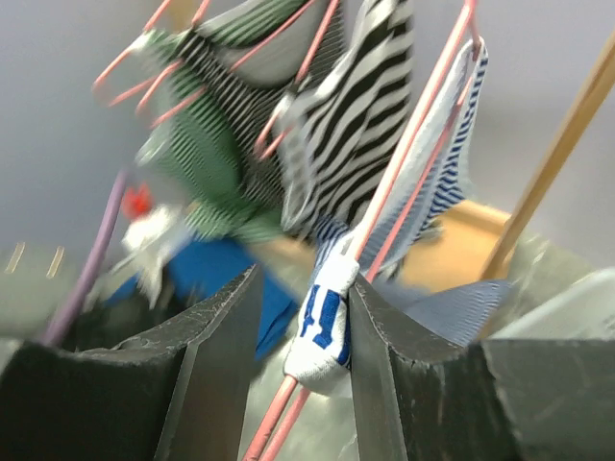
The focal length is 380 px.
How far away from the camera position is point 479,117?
669mm

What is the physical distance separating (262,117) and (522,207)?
0.373 m

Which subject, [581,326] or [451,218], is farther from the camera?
[451,218]

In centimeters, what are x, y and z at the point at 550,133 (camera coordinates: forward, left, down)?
(59.1, -37.2, -15.0)

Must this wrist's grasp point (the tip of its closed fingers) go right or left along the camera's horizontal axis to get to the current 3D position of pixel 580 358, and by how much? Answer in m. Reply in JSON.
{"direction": "right", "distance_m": 0.029}

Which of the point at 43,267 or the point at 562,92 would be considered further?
the point at 562,92

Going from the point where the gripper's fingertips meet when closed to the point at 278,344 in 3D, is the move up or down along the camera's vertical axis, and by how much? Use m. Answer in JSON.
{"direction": "down", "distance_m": 0.170}

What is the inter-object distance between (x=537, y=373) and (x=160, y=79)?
0.459m

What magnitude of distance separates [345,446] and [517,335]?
0.281 meters

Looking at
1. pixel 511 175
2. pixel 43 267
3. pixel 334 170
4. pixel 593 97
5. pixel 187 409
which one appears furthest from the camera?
pixel 511 175

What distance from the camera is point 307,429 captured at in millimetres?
538

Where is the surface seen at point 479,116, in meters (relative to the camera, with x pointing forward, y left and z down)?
(0.669, -0.293, -0.200)

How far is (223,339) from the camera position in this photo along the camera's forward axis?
8.6cm

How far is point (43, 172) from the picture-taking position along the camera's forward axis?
1.909 feet

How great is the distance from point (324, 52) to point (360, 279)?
1.850ft

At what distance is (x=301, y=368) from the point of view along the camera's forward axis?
11.8 cm

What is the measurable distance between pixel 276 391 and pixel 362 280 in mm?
508

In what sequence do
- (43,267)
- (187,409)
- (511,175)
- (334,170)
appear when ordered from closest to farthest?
1. (187,409)
2. (43,267)
3. (334,170)
4. (511,175)

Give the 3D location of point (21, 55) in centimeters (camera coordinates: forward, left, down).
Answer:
(47.6, 37.3, -22.1)

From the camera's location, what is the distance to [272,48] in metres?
0.523

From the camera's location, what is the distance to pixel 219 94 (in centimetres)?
45.7

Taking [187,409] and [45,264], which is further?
[45,264]

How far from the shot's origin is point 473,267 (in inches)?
26.29

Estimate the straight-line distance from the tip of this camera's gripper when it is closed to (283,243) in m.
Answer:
0.523

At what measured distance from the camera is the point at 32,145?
1.800 feet

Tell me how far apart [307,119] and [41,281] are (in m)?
0.275

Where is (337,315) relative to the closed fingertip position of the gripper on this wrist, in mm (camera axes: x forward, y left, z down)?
(-25, -13, 10)
